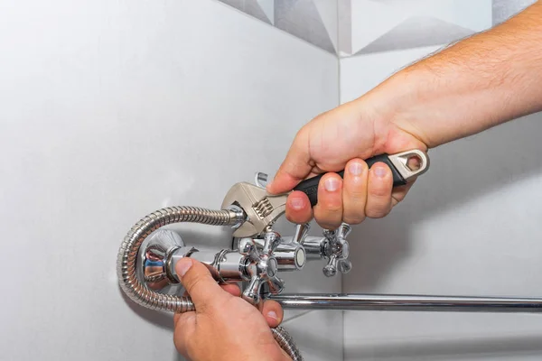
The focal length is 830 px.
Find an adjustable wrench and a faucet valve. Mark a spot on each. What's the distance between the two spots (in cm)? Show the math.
Adjustable wrench: pixel (275, 204), depth ≈ 82.6 cm
Faucet valve: pixel (261, 266), depth ≈ 75.2 cm
Offset across the image ≈ 5.6 cm
Depth offset = 82.6 - 75.2 = 7.4 cm
Distance = √(offset across the image² + depth offset²) = √(5.6² + 7.4²) = 9.3 cm
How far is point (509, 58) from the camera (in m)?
0.795
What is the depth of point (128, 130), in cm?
78.5
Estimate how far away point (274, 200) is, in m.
0.827
